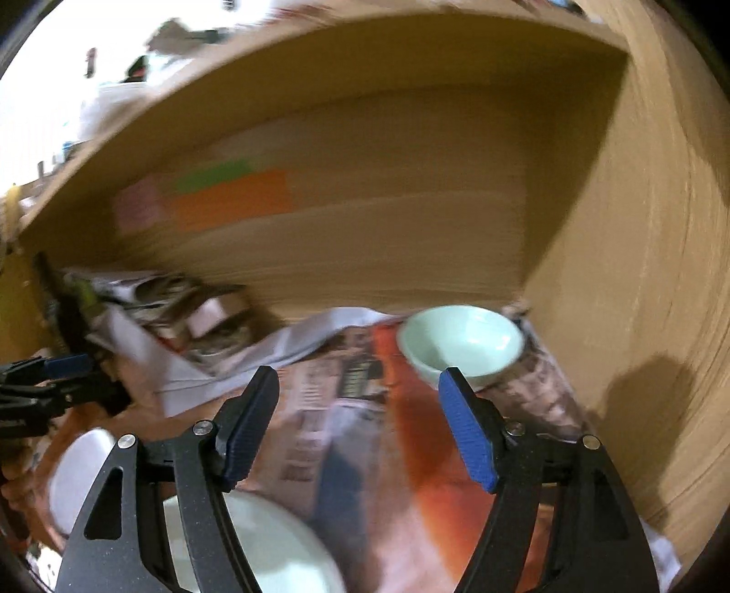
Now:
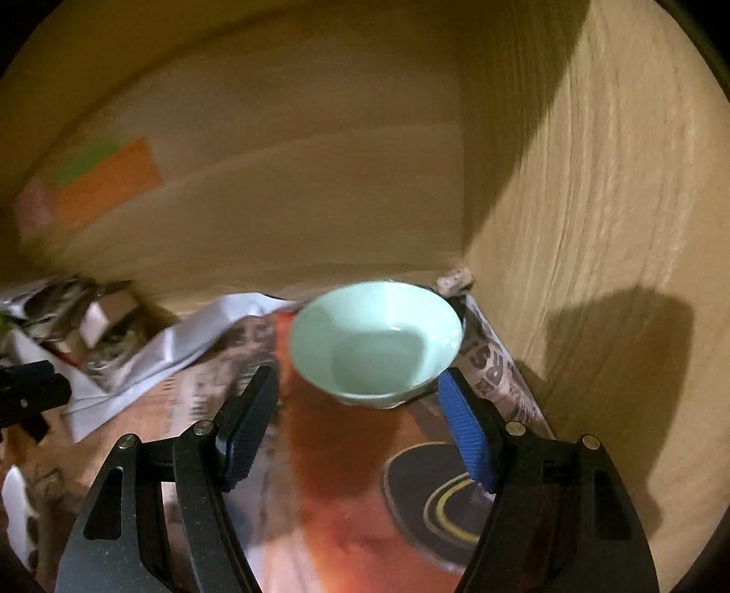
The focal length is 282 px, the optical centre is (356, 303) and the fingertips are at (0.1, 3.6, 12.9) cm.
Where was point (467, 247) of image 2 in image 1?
[525, 283]
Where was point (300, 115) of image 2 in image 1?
[411, 171]
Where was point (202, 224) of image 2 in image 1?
[326, 247]
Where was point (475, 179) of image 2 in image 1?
[533, 229]
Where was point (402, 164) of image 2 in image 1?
[482, 215]
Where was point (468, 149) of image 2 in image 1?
[529, 206]
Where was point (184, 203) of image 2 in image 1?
[312, 228]
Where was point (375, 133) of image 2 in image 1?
[464, 190]
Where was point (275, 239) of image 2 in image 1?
[384, 266]
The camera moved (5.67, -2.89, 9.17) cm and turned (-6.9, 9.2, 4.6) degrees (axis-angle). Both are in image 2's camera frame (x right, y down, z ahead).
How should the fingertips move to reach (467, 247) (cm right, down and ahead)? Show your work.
Match in image 1: (525, 283)
Lens distortion: too large to triangulate
Estimated depth: about 28.0 cm
Right of the camera: about 11.9 cm
Down from the camera: about -6.0 cm
From the fingertips = (right, down, depth) - fingertips = (11.9, -6.0, 28.0) - (0.1, 3.6, 12.9) = (11.8, -9.6, 15.1) cm
Would closing now pinch that exact spot? no
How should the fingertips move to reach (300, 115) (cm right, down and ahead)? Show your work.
Match in image 1: (411, 171)
Lens distortion: too large to triangulate
Estimated depth: about 20.8 cm
Right of the camera: about -5.0 cm
Down from the camera: about -16.9 cm
From the fingertips = (right, down, depth) - fingertips = (-5.0, -16.9, 20.8) - (0.1, 3.6, 12.9) = (-5.1, -20.5, 7.9) cm
Would closing now pinch that exact spot? no
